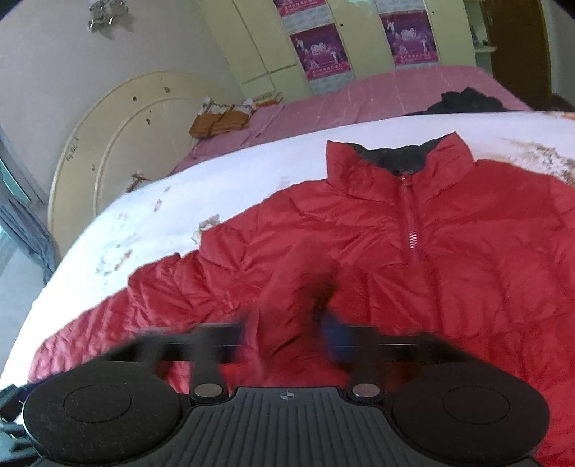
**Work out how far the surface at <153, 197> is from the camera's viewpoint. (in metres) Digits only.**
0.518

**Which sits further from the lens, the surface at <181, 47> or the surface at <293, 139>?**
surface at <181, 47>

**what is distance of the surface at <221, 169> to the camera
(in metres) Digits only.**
0.476

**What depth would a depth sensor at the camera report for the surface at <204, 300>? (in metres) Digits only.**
0.253

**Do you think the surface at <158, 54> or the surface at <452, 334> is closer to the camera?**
surface at <452, 334>

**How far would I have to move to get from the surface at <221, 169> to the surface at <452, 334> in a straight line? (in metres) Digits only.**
0.452

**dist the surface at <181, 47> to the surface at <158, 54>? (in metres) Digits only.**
0.248

